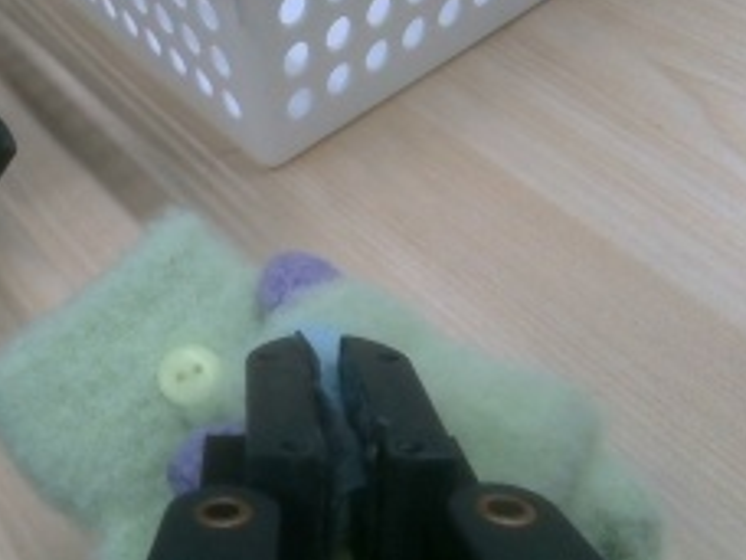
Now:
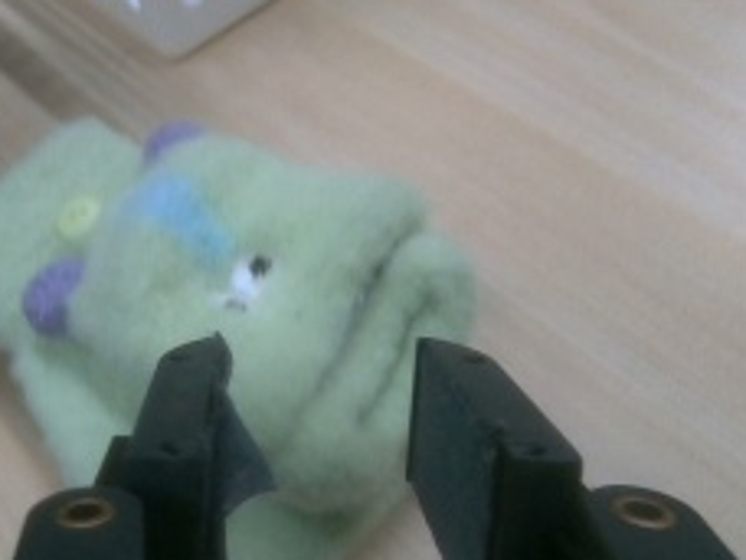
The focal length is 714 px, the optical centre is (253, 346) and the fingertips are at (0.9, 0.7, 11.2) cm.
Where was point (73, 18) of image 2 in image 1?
[163, 114]
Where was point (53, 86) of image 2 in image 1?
[139, 188]
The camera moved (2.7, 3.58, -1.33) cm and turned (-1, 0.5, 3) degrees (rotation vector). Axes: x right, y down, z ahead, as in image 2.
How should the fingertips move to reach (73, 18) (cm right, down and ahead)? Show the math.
Same point in image 1: (163, 114)
Lens distortion: small
With the camera's turn undone = (163, 114) rotated by (1, -0.5, -3) degrees = (144, 105)
Parallax in y = 105 - 18 = 87 px
Pixels from centre = 105 - 346 = -241 px
Depth = (focal length × move down - pixels from centre × move ahead) / parallax = (714 × 3.58 - (-241) × (-1.33)) / 87 = (2556.12 - 320.53) / 87 = 2235.59 / 87 = 25.7 cm
Right of the camera = (x - centre x) × depth / focal length = (73 - 253) × 25.7 / 714 = -6.5 cm
Down from the camera = (y - centre y) × depth / focal length = (18 - 346) × 25.7 / 714 = -11.8 cm
Offset = (right, down, depth) - fingertips = (-6.5, -11.8, 25.7) - (0.9, 0.7, 11.2) = (-7.4, -12.5, 14.5) cm
Between the fingers? no
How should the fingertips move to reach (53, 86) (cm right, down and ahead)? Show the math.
Same point in image 1: (139, 188)
Lens distortion: small
With the camera's turn undone = (139, 188) rotated by (1, -0.5, -3) degrees = (124, 181)
Parallax in y = 181 - 86 = 95 px
Pixels from centre = 181 - 346 = -165 px
Depth = (focal length × move down - pixels from centre × move ahead) / parallax = (714 × 3.58 - (-165) × (-1.33)) / 95 = (2556.12 - 219.45) / 95 = 2336.67 / 95 = 24.6 cm
Right of the camera = (x - centre x) × depth / focal length = (53 - 253) × 24.6 / 714 = -6.9 cm
Down from the camera = (y - centre y) × depth / focal length = (86 - 346) × 24.6 / 714 = -9.0 cm
Offset = (right, down, depth) - fingertips = (-6.9, -9.0, 24.6) - (0.9, 0.7, 11.2) = (-7.8, -9.7, 13.4) cm
Between the fingers? no
